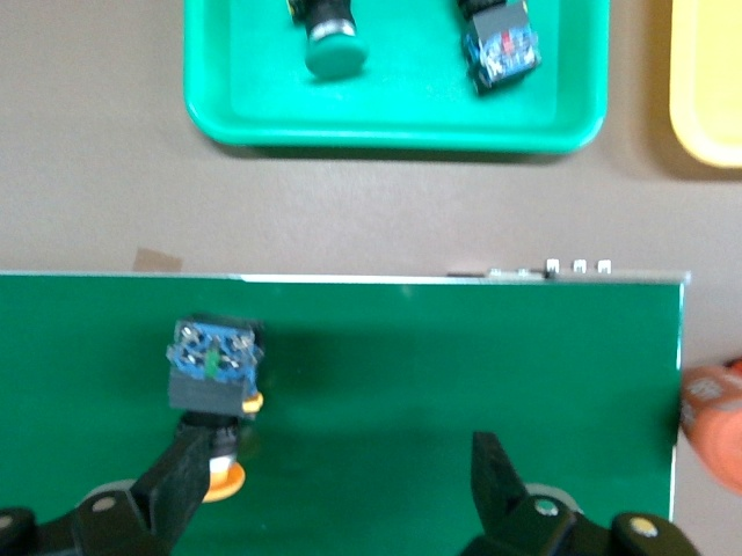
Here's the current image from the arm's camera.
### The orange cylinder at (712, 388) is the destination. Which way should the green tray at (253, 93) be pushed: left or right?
right

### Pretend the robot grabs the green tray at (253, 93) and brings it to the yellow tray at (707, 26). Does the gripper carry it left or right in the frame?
right

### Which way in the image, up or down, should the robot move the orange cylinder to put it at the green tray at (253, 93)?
up

